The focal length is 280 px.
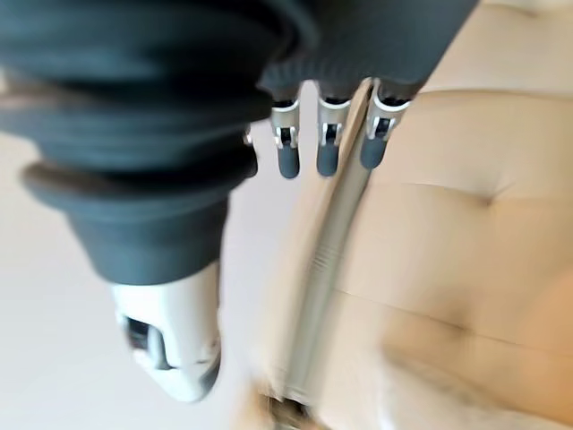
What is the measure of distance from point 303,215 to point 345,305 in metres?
0.196

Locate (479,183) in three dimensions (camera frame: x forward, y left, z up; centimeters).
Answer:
(43.7, -31.7, 6.9)

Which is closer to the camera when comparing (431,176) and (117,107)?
(117,107)

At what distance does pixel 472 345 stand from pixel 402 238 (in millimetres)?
170

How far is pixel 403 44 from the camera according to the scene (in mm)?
61

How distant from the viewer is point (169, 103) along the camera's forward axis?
0.132 ft

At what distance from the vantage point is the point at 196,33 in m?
0.038

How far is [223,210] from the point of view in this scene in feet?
0.200

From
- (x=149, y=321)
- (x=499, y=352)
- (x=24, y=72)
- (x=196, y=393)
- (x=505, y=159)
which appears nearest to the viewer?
(x=24, y=72)

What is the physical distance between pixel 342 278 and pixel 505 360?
234 millimetres

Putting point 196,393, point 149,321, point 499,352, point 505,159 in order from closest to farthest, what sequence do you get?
1. point 149,321
2. point 196,393
3. point 499,352
4. point 505,159

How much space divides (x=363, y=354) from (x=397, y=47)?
1.452 feet

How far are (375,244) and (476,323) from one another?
6.82 inches

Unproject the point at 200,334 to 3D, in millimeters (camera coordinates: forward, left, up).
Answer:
(69, 18, -26)

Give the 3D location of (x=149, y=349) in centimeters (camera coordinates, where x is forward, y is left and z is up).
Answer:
(6.6, 2.9, -2.8)

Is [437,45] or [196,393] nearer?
[437,45]

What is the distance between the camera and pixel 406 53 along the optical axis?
0.064 m

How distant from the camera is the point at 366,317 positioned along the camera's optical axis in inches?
17.49

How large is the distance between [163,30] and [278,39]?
0.023 metres

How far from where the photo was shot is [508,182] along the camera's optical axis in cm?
42.2

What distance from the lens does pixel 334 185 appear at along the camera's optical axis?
52.8 cm

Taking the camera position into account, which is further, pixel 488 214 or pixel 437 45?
pixel 488 214

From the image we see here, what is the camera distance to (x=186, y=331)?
2.58 inches
